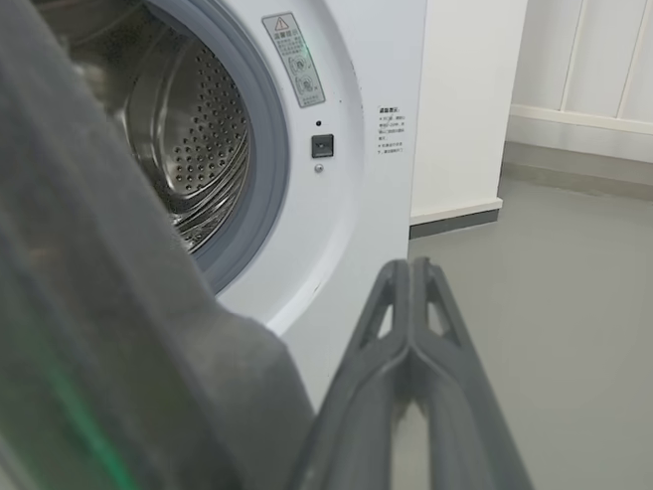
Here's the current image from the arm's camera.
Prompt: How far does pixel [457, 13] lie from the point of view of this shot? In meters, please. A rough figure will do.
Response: Approximately 1.10 m.

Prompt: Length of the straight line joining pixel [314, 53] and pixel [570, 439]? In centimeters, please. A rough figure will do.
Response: I get 68 cm.

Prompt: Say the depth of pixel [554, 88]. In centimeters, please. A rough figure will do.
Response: I'd estimate 175 cm.

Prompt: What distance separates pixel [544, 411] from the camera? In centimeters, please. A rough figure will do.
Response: Its depth is about 77 cm.

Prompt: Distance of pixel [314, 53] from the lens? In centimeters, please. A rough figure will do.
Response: I'd say 45 cm.

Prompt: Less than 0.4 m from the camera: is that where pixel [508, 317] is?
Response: no

